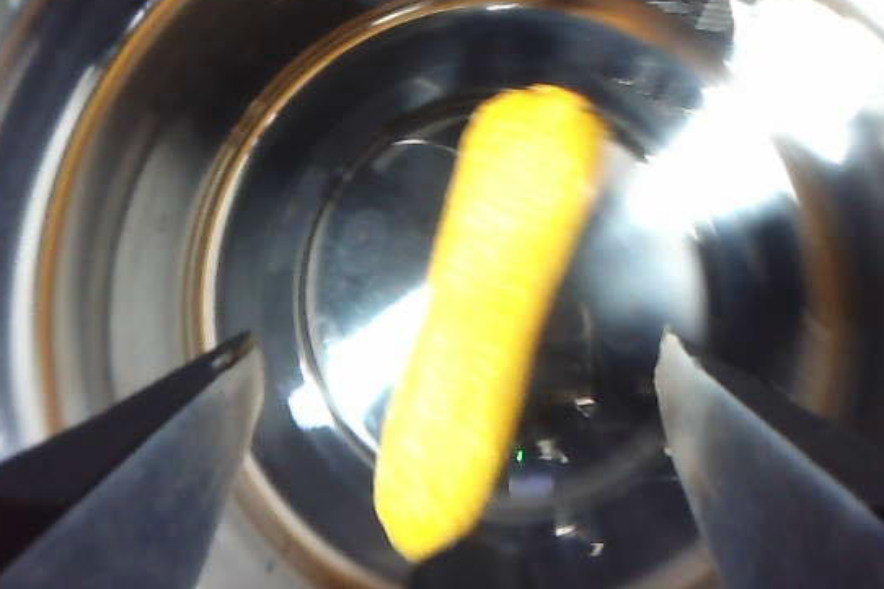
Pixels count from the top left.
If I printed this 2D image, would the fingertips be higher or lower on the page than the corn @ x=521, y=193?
The fingertips are lower in the 2D image.

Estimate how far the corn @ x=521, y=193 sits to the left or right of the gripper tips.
1.7cm right, approximately.

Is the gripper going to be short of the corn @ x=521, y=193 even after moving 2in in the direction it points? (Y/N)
Y

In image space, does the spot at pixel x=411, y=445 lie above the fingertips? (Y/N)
N.

